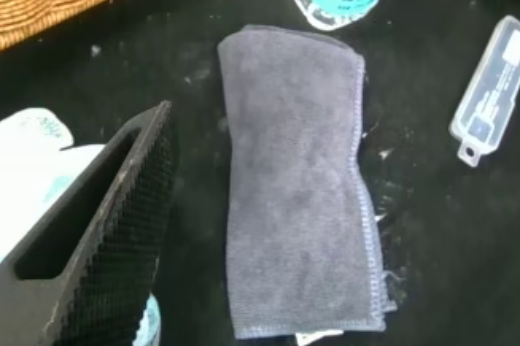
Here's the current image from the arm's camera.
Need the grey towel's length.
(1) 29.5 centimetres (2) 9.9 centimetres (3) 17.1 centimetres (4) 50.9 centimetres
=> 3
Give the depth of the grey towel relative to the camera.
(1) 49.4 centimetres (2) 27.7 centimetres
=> 2
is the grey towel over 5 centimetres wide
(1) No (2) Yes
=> 2
